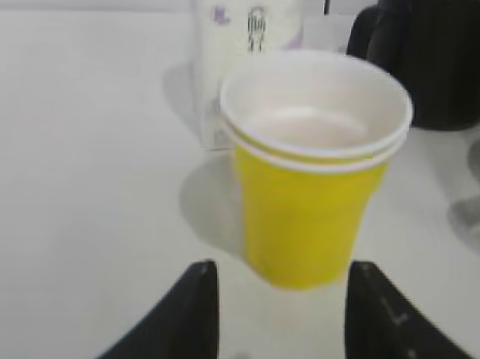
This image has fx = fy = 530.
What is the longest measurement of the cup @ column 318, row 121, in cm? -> About 9.7cm
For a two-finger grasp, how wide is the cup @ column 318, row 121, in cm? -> About 5.8cm
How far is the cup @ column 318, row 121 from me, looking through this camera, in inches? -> About 8.8in
